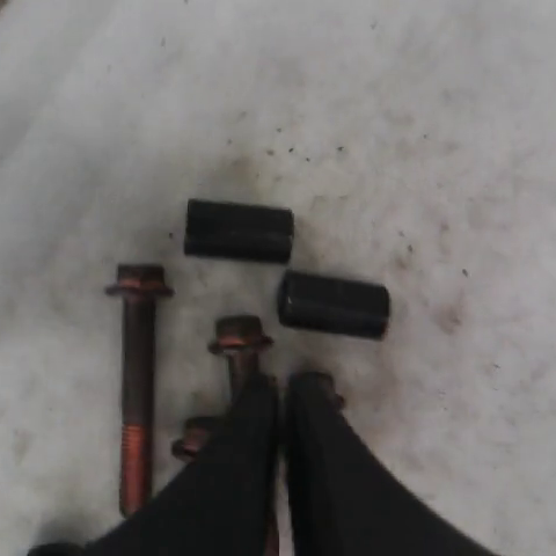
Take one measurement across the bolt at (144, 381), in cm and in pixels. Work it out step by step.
Actual size ≈ 6.8 cm
Opposite edges: (137, 265), (151, 486)
Size in pixels = sqrt((151 - 137)^2 + (486 - 265)^2) = 221 px
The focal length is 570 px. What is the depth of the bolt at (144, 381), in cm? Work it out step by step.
Distance from the camera = focal length * actual size / size in pixels = 570 * 6.8 / 221 = 17.5 cm
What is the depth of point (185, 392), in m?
0.18
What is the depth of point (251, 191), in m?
0.19
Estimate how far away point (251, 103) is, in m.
0.20
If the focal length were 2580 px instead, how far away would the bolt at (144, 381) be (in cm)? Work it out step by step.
Distance from the camera = focal length * actual size / size in pixels = 2580 * 6.8 / 221 = 79.4 cm
